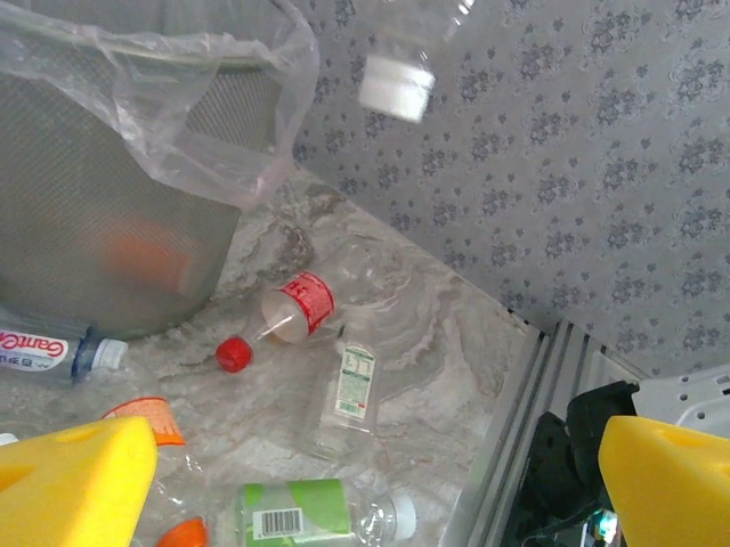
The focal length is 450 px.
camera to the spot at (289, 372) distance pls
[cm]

Approximately 45.5 cm

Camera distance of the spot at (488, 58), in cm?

Approximately 60.8 cm

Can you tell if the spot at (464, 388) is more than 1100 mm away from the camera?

Nope

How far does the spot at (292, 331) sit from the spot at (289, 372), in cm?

Approximately 4.2 cm

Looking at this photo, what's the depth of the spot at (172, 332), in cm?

Approximately 43.7 cm

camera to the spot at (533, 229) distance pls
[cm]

Approximately 68.1 cm

